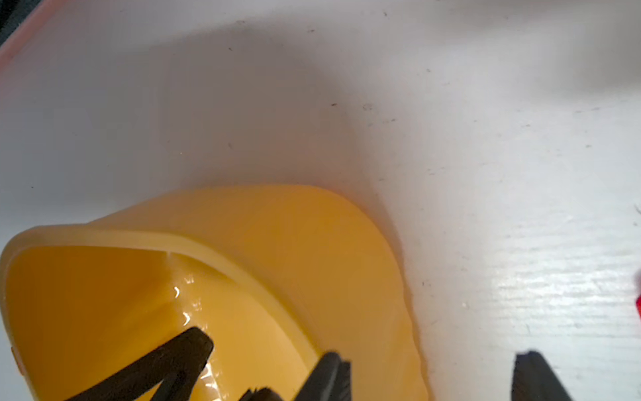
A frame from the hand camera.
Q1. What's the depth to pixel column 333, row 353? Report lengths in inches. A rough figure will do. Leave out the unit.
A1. 4

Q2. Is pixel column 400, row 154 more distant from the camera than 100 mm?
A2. yes

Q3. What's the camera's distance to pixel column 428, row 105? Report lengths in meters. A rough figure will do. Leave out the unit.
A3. 0.15

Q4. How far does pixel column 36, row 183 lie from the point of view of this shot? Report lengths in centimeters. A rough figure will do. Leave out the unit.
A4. 32

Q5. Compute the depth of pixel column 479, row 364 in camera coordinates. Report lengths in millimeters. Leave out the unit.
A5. 181

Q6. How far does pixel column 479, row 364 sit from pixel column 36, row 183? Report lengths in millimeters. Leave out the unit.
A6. 277

